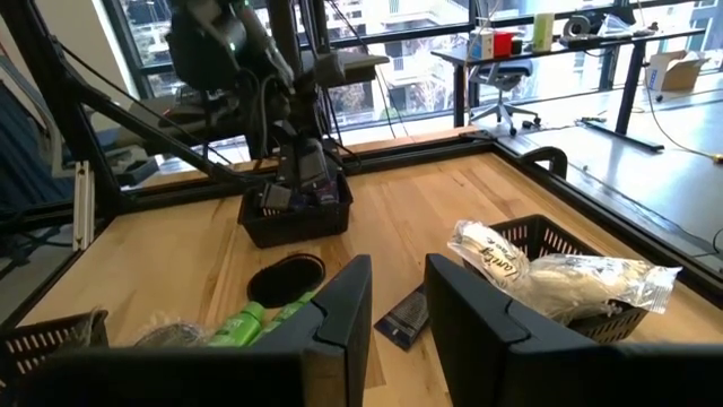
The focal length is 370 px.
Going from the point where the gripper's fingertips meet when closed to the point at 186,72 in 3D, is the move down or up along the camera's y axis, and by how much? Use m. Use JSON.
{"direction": "up", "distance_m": 0.148}

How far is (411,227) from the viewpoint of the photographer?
0.520m

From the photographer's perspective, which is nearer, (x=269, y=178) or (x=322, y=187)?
(x=322, y=187)

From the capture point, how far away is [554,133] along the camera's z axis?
3098mm

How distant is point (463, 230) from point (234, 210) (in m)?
0.418

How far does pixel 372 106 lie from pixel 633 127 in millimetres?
2239

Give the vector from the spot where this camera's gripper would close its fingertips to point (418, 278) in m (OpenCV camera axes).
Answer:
(0.047, 0.068, 0.312)

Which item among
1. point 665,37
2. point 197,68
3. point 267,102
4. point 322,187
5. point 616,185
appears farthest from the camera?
point 665,37

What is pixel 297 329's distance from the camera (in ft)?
0.204

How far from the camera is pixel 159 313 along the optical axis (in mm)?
409

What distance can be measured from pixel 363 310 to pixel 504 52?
243.2 cm

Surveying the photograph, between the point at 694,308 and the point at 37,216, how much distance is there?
957 mm

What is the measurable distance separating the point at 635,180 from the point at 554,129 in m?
1.072

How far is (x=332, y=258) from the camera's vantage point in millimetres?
475

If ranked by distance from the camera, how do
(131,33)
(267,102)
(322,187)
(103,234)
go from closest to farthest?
(267,102) < (322,187) < (103,234) < (131,33)

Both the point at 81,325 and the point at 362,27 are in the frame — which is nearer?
the point at 81,325

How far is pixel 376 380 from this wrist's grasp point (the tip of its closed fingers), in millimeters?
239

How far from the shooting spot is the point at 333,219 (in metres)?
0.504

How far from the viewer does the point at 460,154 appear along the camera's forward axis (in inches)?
28.73

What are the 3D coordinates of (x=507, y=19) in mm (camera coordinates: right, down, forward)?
(1283, -1694, 3361)

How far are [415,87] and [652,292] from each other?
3.504m

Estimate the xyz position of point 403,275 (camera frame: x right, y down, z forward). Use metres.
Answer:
(0.041, 0.084, 0.430)

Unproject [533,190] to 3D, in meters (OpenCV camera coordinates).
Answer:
(0.260, -0.020, 0.577)

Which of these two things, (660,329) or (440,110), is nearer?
(660,329)

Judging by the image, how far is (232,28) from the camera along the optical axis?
1.212 feet

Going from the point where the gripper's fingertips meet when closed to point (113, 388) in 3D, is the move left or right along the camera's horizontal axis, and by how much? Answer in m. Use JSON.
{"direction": "left", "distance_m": 0.035}

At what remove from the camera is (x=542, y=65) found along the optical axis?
3457mm
